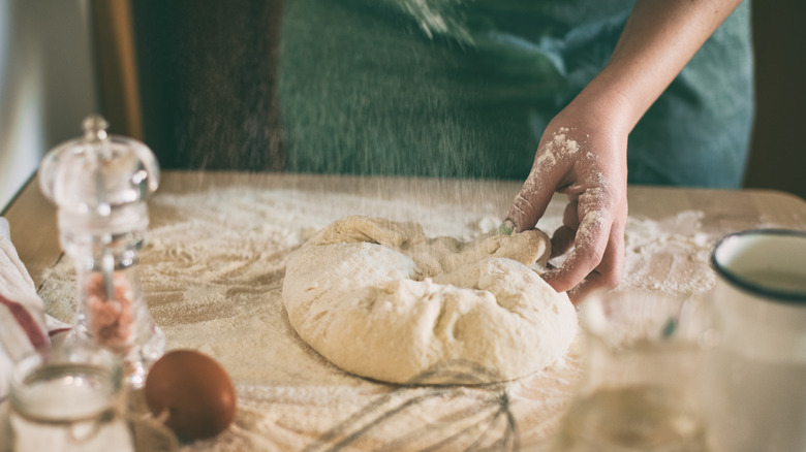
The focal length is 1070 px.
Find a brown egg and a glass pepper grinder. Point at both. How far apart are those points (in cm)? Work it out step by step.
Brown egg: pixel (191, 393), depth ~ 60.0 cm
Glass pepper grinder: pixel (106, 237), depth ~ 62.4 cm
Offset in the image plane ~ 10.3 cm
Depth offset = 62.4 - 60.0 = 2.4 cm
Straight-line distance = sqrt(offset in the image plane**2 + depth offset**2) = sqrt(10.3**2 + 2.4**2) = 10.6 cm
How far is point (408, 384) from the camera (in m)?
0.682
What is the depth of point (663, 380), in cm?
53.6
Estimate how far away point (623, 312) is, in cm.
55.3
